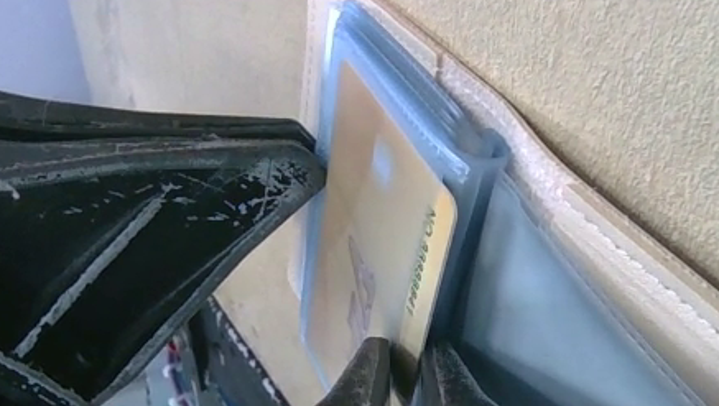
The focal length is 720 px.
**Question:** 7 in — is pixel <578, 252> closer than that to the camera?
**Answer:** yep

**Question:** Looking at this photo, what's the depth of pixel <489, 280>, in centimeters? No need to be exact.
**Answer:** It's roughly 13 cm from the lens.

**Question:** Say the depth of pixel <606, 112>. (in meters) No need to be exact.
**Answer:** Approximately 0.10 m.

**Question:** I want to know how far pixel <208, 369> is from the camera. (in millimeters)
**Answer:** Around 440 mm.

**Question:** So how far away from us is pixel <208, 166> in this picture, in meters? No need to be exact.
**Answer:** 0.16 m from the camera.

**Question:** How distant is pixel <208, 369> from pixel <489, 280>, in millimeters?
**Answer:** Somewhere around 346 mm.

